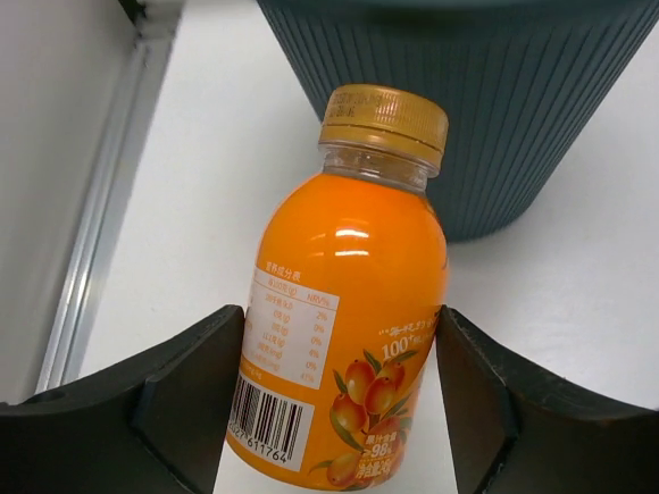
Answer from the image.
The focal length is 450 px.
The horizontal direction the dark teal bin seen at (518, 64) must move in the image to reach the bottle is left.
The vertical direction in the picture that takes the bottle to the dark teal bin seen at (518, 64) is up.
